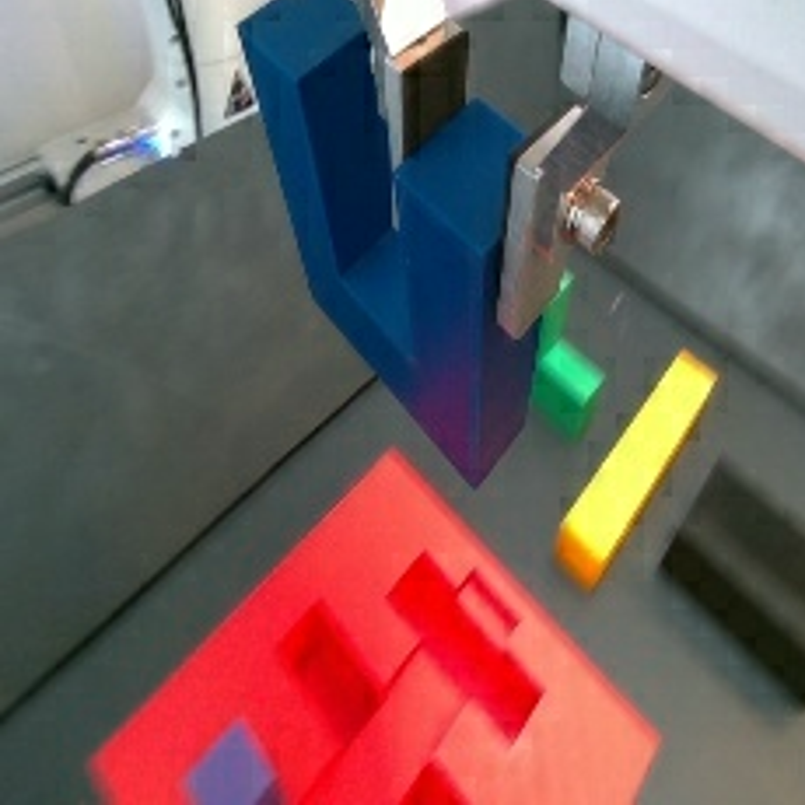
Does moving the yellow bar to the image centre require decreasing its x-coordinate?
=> Yes
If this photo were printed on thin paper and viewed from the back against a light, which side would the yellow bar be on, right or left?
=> Left
